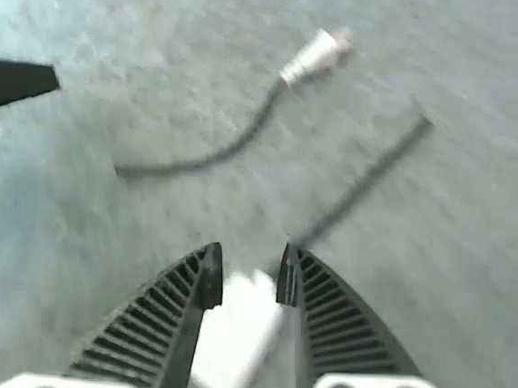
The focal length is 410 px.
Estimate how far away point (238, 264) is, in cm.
23.1
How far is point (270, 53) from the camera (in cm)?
28.4
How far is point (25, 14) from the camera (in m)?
0.32
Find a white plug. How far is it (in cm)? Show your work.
Position in the image: (319, 55)
Endpoints: (307, 45), (330, 68)
Size in the image = sqrt((330 - 307)**2 + (68 - 45)**2) = 33 px
Actual size ~ 2.2 cm
Distance = focal length * actual size / size in the image = 410 * 2.2 / 33 = 27.3 cm
